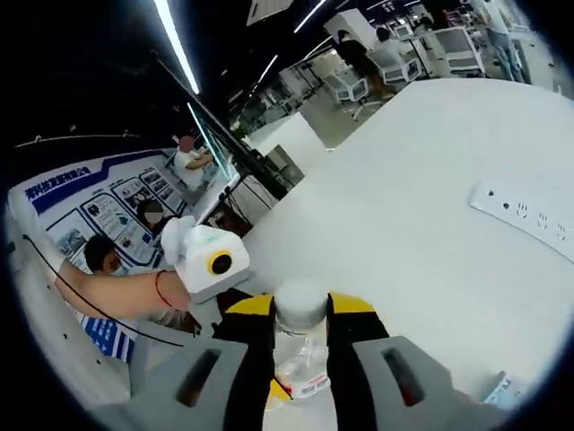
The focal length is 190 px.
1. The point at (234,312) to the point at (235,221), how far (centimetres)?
around 198.9 centimetres
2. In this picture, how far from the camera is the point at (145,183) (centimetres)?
around 259.1 centimetres
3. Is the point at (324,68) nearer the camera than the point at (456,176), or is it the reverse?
the point at (456,176)
